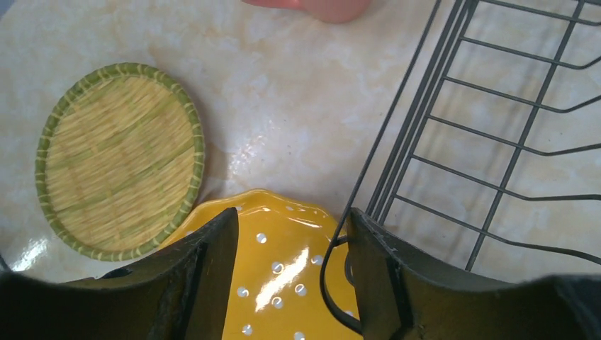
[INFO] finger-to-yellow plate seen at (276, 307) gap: 0.12 meters
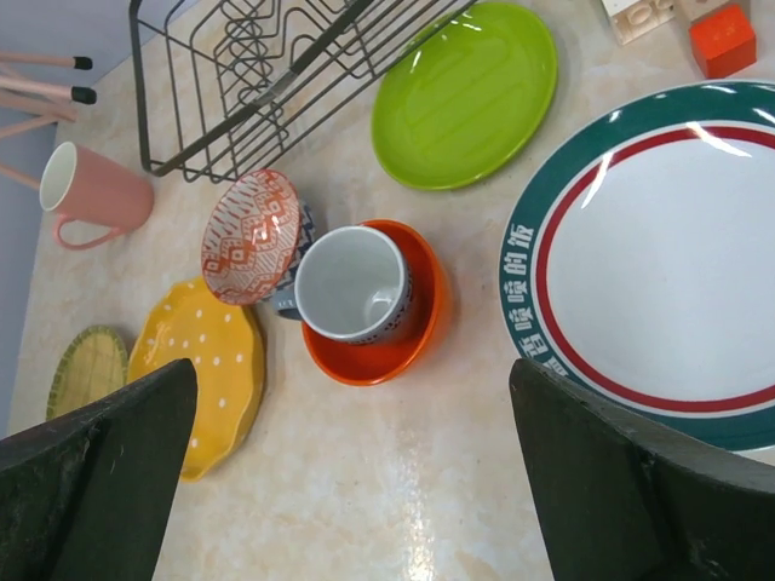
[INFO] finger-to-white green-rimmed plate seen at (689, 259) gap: 0.23 meters
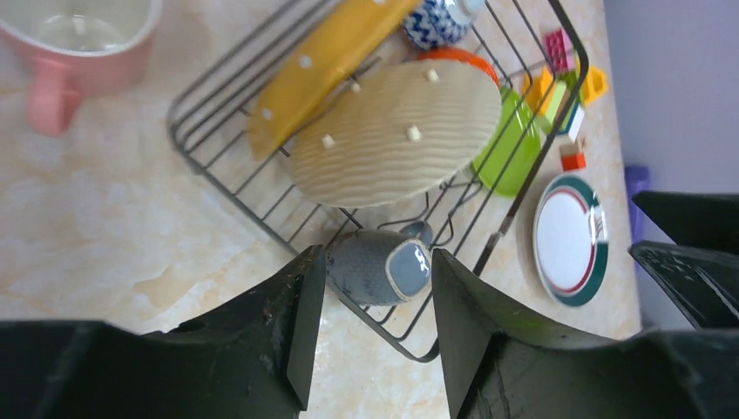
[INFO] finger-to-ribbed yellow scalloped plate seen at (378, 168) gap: 0.12 meters
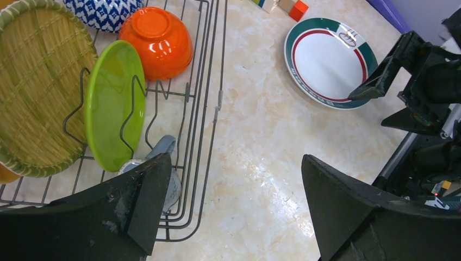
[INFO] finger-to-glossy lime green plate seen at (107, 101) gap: 0.16 meters
